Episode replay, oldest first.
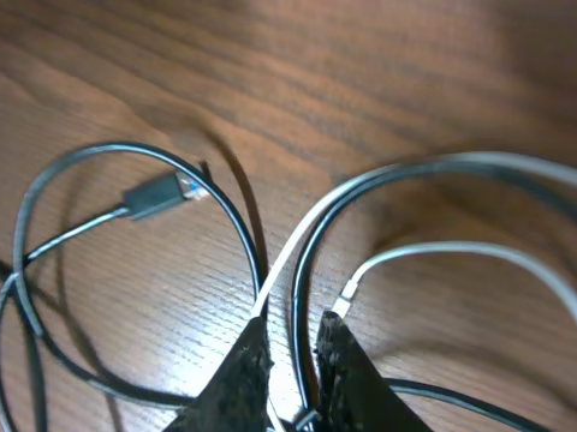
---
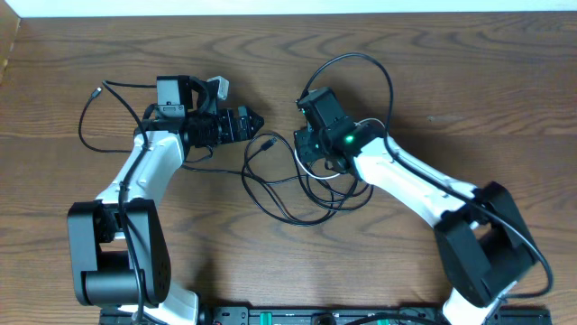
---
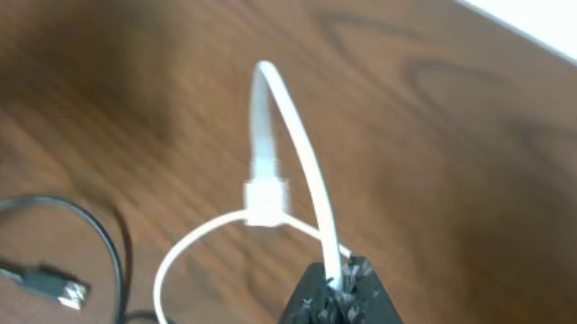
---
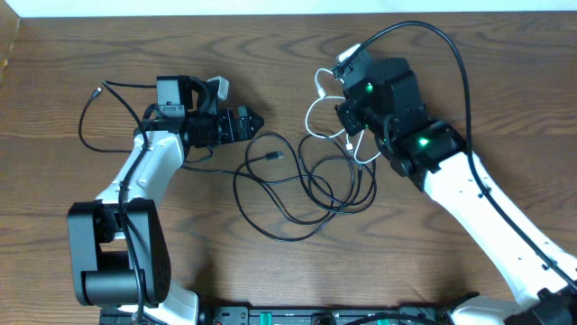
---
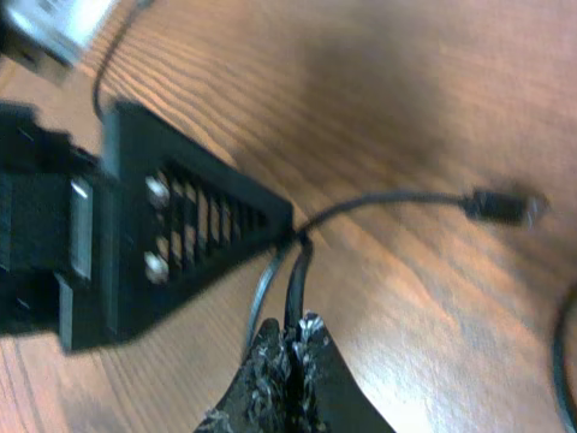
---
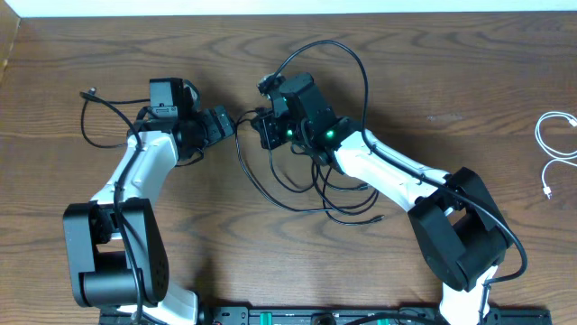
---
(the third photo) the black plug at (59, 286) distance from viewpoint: 12.5 inches
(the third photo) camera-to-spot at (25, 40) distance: 15.6 inches
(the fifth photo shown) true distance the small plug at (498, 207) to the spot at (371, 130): 3.4 inches
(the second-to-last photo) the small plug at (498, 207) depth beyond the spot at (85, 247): 3.7 inches
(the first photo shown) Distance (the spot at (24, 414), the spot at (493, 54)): 10.9 inches
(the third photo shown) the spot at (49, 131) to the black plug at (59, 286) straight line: 4.6 inches
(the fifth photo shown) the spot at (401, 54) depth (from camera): 9.9 inches
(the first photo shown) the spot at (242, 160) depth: 7.0 inches
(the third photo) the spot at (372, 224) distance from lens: 13.7 inches
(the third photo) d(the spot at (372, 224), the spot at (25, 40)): 12.4 inches
